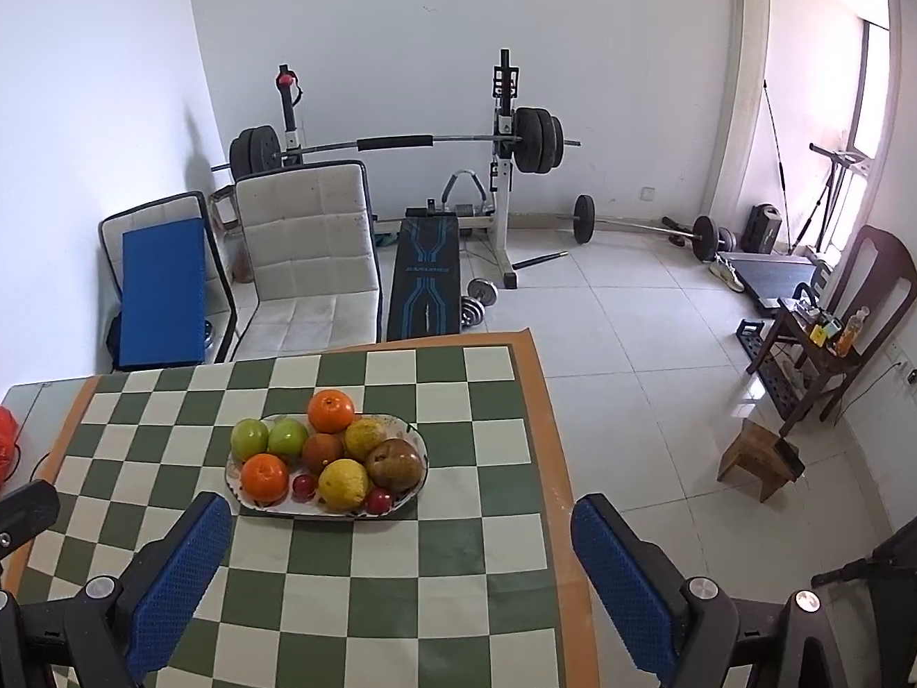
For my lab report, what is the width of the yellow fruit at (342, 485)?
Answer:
6.1 cm
